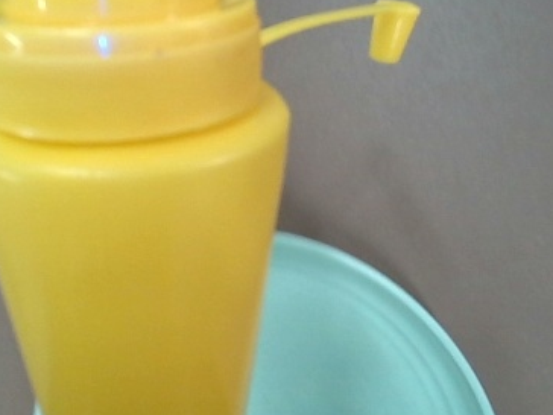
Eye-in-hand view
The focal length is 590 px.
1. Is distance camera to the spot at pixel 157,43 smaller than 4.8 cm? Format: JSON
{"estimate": false}
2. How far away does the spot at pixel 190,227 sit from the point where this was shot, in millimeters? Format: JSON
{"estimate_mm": 67}
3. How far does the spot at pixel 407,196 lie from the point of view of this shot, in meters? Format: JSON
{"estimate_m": 0.245}
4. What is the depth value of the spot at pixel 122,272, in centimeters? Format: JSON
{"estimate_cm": 6.6}
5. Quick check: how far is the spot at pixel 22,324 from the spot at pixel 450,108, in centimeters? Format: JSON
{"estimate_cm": 20.3}
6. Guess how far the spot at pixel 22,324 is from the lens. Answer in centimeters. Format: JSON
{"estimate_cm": 7.6}
